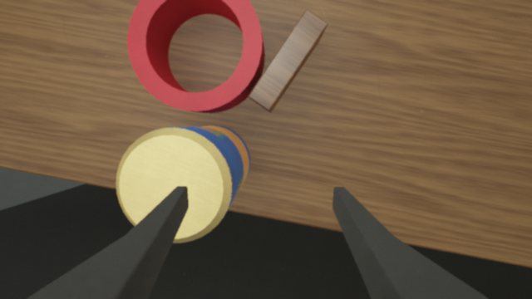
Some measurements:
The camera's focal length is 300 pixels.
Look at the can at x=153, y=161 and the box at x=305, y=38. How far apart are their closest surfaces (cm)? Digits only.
3.3
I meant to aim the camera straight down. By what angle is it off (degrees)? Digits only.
6
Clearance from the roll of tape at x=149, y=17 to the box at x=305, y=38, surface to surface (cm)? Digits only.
0.5
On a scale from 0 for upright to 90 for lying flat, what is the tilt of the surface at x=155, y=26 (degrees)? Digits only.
0
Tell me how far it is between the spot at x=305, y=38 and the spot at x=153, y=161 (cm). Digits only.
14.1
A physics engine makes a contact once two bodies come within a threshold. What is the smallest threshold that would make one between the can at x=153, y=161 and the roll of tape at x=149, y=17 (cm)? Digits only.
1.2
